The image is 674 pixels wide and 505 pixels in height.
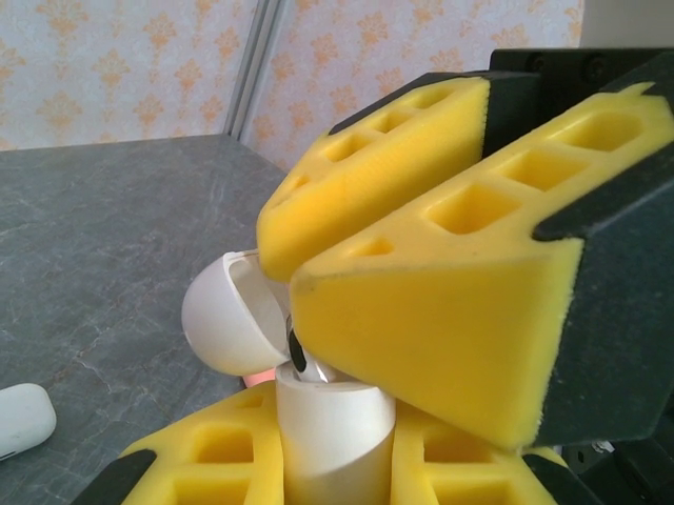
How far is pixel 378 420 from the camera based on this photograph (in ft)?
0.21

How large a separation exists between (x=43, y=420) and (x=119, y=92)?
51.2 centimetres

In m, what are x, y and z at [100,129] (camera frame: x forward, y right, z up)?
(0.622, -0.350, 0.187)

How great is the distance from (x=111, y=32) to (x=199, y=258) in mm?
346

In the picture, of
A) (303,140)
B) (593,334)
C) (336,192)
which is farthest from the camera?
(303,140)

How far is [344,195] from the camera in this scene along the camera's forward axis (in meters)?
0.08

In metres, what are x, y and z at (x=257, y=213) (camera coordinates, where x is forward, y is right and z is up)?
(0.617, -0.111, 0.060)

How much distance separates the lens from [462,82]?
0.09 m

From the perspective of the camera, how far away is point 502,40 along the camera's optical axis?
1.950 feet

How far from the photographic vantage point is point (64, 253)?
0.41 metres

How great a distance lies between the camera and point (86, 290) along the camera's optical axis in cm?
38.2

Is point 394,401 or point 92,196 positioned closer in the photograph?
point 394,401

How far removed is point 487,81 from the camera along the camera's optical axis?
90 mm

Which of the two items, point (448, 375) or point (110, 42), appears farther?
point (110, 42)

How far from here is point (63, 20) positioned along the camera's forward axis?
0.50 metres

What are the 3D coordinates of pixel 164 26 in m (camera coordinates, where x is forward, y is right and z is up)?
(0.616, -0.251, 0.340)

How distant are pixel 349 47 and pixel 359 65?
0.04 metres

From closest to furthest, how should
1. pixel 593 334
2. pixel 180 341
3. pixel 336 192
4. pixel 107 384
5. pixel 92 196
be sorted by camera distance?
pixel 593 334, pixel 336 192, pixel 107 384, pixel 180 341, pixel 92 196

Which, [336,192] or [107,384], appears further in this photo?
[107,384]

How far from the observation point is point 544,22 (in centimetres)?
56.5

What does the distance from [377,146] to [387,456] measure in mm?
58

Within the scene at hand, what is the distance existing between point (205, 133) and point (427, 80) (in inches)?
30.88

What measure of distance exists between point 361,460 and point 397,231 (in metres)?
0.04
